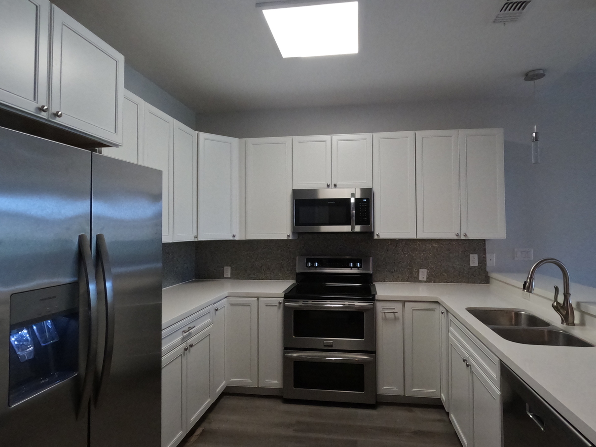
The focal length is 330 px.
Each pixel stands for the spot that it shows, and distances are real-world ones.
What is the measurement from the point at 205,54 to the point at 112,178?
1390 millimetres

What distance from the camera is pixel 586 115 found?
110 inches

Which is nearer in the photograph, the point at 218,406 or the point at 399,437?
the point at 399,437

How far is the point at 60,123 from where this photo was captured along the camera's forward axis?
1.37 meters

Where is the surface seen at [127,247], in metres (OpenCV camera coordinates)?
(-0.71, 0.10, 1.42)

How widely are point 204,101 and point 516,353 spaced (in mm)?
3141

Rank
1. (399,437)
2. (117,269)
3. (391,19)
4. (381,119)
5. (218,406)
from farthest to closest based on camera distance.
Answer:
(381,119) → (218,406) → (399,437) → (391,19) → (117,269)

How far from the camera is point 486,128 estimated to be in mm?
2935

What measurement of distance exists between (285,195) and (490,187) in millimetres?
1791

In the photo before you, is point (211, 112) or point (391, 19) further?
point (211, 112)

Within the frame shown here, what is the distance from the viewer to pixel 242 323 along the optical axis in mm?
2809

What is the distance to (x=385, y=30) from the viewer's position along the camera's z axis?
197 cm

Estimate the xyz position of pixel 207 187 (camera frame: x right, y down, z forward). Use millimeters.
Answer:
(-779, -313, 2888)

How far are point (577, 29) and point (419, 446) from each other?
281 centimetres

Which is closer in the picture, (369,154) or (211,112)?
(369,154)

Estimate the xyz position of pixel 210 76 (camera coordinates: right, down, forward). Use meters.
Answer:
(-0.69, -1.18, 2.66)

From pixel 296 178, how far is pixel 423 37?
150cm

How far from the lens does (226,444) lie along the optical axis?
2.20 meters

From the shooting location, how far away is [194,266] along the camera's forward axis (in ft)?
11.5

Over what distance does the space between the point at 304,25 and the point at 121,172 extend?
1326 millimetres

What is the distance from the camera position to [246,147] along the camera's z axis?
3.13 meters

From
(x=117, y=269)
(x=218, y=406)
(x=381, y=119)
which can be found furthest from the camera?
(x=381, y=119)

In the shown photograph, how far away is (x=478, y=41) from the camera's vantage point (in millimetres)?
2081
